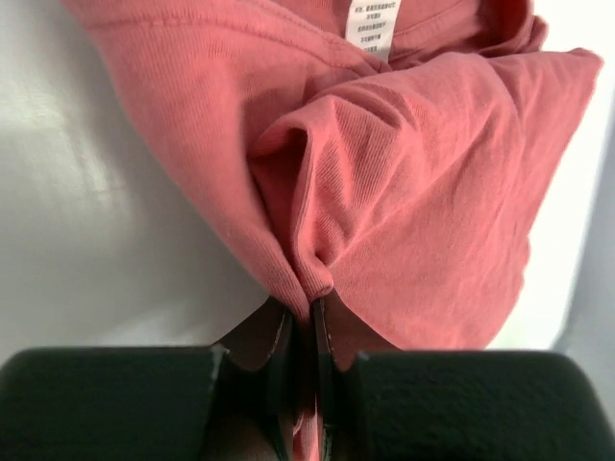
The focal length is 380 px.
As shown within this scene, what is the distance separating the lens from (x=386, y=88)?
0.437ft

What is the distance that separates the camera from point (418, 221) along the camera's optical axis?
16.6cm

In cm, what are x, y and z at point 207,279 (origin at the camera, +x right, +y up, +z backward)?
(-3.8, -1.6, -13.8)

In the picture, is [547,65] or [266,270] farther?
[547,65]

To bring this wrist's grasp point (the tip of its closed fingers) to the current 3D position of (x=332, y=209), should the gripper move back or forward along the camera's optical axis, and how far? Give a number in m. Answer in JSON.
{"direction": "back", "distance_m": 0.025}

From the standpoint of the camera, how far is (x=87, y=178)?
4.13 inches

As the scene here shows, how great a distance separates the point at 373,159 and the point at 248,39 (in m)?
0.056

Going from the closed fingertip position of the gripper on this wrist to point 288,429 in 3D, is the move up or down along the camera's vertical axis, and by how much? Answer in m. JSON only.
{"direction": "down", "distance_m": 0.025}

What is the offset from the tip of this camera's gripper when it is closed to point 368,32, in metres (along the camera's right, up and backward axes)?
(0.027, 0.104, -0.010)

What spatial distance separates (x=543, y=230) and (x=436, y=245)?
0.983 feet

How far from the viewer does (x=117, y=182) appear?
0.362 ft

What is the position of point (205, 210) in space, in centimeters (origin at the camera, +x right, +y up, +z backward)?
(-3.1, 0.8, -11.2)

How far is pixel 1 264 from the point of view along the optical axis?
0.318 feet

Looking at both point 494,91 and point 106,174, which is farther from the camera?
point 494,91

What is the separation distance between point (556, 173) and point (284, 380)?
0.420 m

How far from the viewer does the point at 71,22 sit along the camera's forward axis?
9.4 centimetres

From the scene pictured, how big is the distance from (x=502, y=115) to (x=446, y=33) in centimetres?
5.4

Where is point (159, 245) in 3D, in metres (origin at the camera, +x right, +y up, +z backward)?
(-0.049, -0.003, -0.123)

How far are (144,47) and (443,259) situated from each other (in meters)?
0.149

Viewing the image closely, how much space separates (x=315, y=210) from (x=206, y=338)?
6.7 cm

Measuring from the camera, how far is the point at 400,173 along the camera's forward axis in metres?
0.136

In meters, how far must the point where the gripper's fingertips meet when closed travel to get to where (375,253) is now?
0.030

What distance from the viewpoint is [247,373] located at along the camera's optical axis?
4.3 cm

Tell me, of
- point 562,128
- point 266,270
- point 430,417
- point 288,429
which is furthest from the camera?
point 562,128

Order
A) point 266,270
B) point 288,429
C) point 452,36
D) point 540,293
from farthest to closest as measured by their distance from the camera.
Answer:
1. point 540,293
2. point 452,36
3. point 266,270
4. point 288,429

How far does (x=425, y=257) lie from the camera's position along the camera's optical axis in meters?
0.173

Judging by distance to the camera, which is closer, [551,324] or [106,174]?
[106,174]
